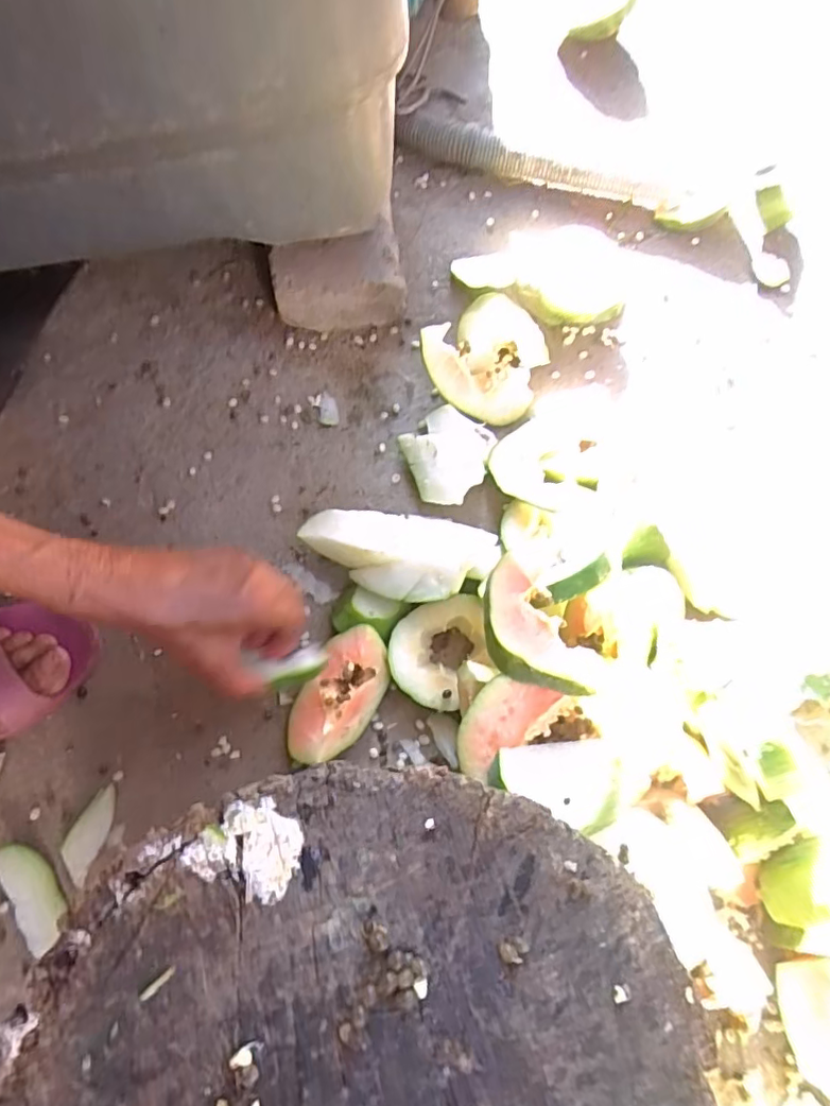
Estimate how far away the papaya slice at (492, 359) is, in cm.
51.1
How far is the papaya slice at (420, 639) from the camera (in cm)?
42.8
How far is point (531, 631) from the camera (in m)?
0.349
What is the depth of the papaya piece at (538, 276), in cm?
56.8
